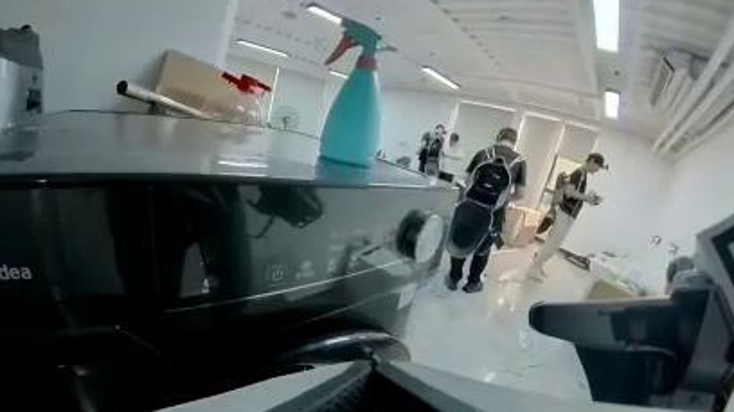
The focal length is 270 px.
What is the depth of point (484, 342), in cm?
186.9
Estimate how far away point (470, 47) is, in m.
3.442
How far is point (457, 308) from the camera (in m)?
2.238
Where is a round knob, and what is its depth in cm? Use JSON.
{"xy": [421, 231], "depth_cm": 32.0}
